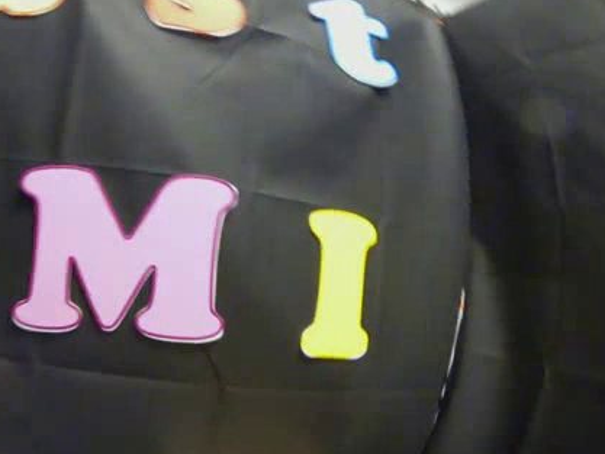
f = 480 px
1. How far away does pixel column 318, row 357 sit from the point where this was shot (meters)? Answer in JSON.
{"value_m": 0.860}
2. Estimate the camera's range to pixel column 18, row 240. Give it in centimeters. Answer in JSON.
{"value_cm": 63.3}
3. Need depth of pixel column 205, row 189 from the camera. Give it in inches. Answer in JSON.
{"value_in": 30.6}
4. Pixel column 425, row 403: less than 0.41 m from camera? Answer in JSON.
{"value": false}
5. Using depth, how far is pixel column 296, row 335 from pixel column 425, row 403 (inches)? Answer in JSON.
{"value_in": 16.9}
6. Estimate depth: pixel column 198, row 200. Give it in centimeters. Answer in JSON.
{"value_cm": 76.8}
